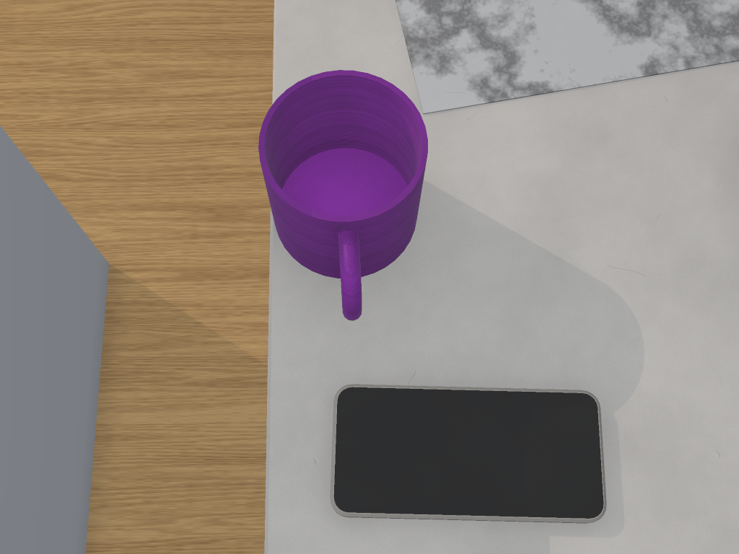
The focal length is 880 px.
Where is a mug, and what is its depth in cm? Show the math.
Pixel: (344, 172)
Endpoints: (322, 274), (355, 71)
Span in the image = √((355 − 322)² + (274 − 71)²) = 206 px
Actual span ≈ 11.2 cm
Depth = focal length × actual span / span in the image = 880 × 11.2 / 206 = 47.8 cm
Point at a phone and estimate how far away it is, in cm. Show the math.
Pixel: (468, 454)
Endpoints: (332, 450), (603, 457)
Span in the image = √((603 − 332)² + (457 − 450)²) = 271 px
Actual span ≈ 14.1 cm
Depth = focal length × actual span / span in the image = 880 × 14.1 / 271 = 45.8 cm
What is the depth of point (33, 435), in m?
1.111
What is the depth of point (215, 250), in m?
1.476
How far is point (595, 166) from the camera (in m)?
0.520
